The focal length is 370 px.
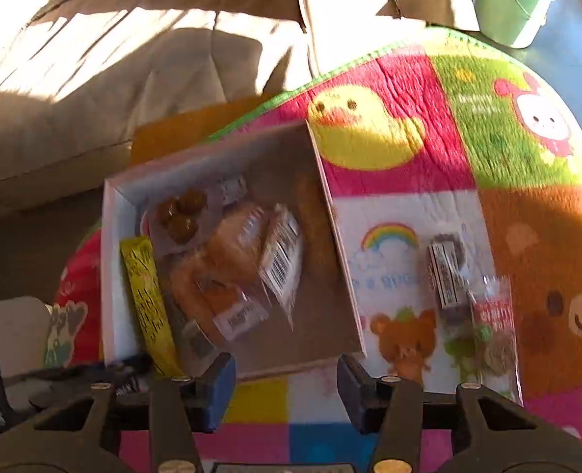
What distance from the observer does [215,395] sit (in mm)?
94

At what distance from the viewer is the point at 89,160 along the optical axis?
0.858 metres

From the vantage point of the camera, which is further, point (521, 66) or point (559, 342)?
point (521, 66)

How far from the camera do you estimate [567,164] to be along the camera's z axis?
319 mm

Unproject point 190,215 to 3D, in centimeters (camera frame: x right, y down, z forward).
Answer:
(-9.4, -2.1, 33.6)

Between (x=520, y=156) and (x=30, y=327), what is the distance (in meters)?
0.741

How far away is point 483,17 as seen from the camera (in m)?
1.075

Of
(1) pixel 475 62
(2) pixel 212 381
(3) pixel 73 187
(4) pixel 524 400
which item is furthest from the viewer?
(3) pixel 73 187

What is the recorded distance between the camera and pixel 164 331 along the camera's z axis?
29.5cm

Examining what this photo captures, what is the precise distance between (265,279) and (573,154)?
0.378 metres

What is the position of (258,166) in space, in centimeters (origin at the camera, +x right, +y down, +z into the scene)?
(-3.0, -6.8, 34.6)

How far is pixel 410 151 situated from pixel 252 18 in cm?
46.5

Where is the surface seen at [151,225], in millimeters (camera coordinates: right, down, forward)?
(-135, -13, 339)

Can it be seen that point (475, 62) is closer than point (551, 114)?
No

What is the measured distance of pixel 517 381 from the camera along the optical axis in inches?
9.98

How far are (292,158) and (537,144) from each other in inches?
10.79

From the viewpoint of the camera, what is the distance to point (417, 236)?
32.0 centimetres

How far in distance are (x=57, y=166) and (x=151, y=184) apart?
74.4 cm

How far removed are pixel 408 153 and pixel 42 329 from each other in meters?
0.589

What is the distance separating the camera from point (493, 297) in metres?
0.276

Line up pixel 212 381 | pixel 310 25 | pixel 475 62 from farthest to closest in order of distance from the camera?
pixel 310 25
pixel 475 62
pixel 212 381

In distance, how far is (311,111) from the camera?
1.286 ft

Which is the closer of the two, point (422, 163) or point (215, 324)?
point (215, 324)
